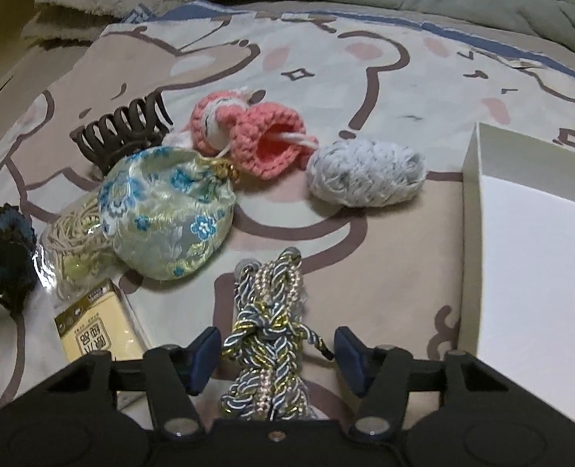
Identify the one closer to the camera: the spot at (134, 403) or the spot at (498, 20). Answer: the spot at (134, 403)
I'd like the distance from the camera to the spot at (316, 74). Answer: 0.322 metres
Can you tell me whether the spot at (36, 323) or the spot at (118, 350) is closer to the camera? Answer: the spot at (118, 350)
